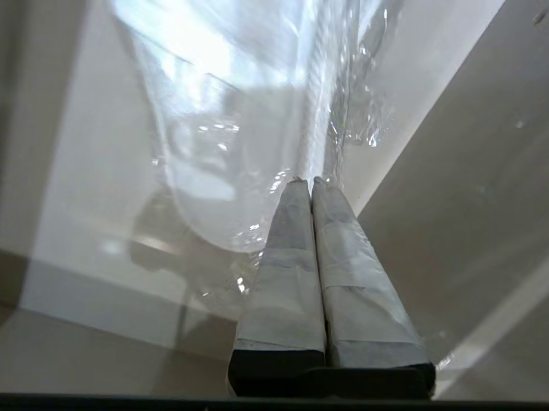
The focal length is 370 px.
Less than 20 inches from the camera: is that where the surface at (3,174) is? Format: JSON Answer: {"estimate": true}
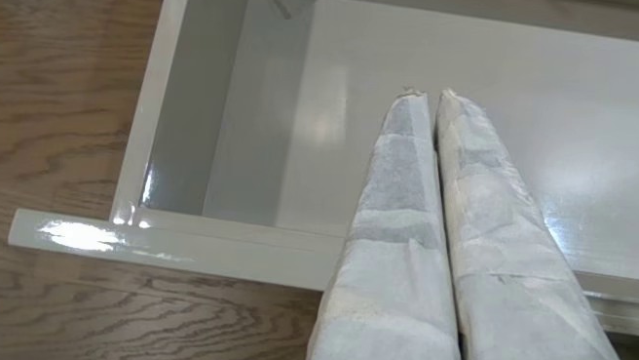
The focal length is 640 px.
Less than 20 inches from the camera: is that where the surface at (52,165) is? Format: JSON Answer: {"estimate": false}
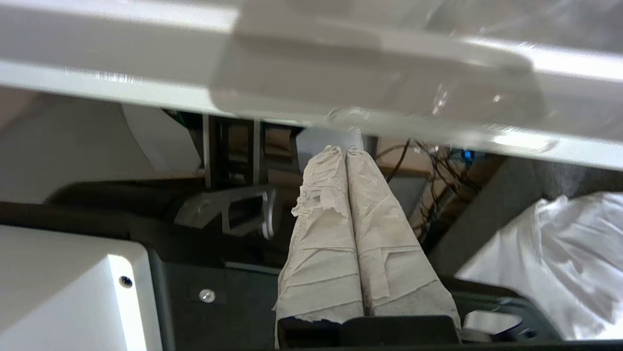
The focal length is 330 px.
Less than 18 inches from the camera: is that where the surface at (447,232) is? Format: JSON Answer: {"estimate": false}
